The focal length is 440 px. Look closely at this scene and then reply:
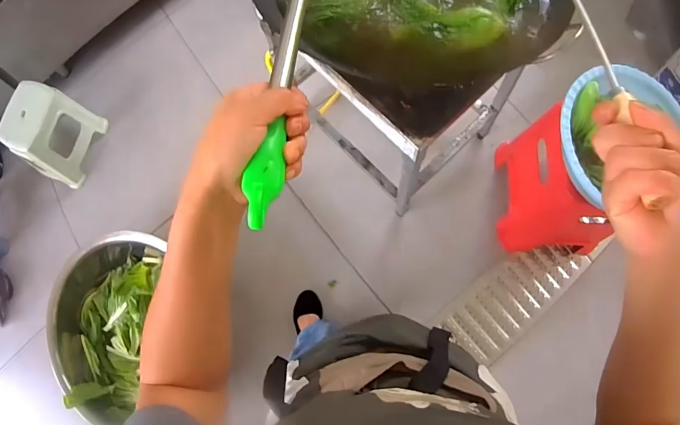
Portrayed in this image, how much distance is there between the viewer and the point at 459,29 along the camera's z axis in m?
0.678

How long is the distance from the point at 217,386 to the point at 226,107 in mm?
234

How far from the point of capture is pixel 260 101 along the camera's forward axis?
306 millimetres

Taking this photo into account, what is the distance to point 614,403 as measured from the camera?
296mm

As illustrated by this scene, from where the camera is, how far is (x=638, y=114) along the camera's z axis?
230mm

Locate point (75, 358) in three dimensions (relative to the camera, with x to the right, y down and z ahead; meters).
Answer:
(-0.969, 0.552, 1.333)

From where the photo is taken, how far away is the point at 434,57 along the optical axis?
67.0 cm

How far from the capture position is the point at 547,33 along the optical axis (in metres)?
0.656

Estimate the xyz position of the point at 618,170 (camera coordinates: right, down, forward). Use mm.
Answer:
(176, -23, 237)

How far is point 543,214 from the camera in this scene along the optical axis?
1.092m

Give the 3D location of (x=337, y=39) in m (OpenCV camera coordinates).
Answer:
(-0.007, -0.285, 0.686)

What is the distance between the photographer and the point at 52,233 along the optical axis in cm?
142.0

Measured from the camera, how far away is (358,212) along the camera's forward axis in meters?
1.420
